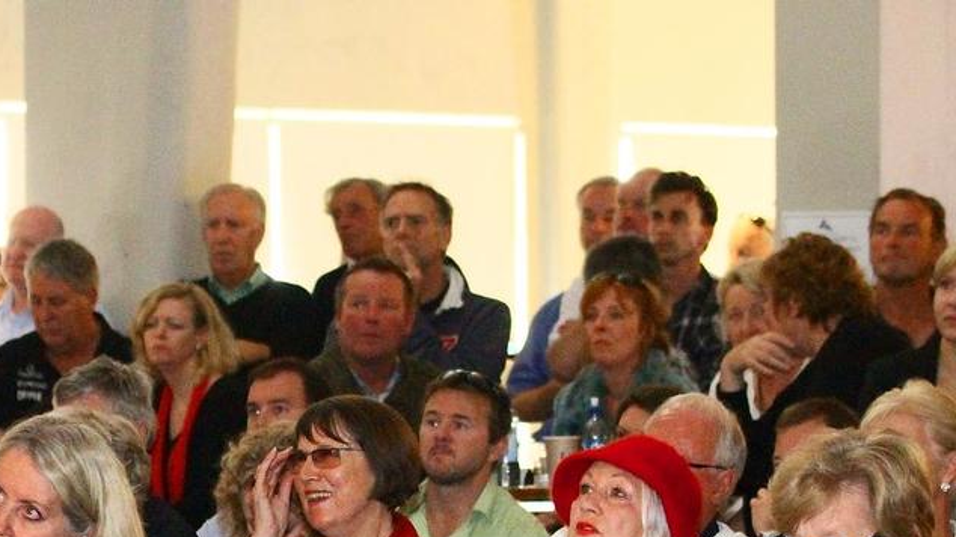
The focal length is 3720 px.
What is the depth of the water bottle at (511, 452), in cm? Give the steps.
Opposite edges: (512, 415), (518, 487)
Physical span: about 22.6 cm
Span in pixels = sqrt((518 - 512)^2 + (487 - 415)^2) = 72 px
Distance from the camera = focal length * physical span / span in pixels = 3720 * 22.6 / 72 = 1167.7 cm
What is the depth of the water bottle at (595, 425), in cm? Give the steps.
Opposite edges: (599, 396), (590, 448)
Physical span: about 15.8 cm
Span in pixels = sqrt((599 - 590)^2 + (448 - 396)^2) = 53 px
Distance from the camera = focal length * physical span / span in pixels = 3720 * 15.8 / 53 = 1109.0 cm
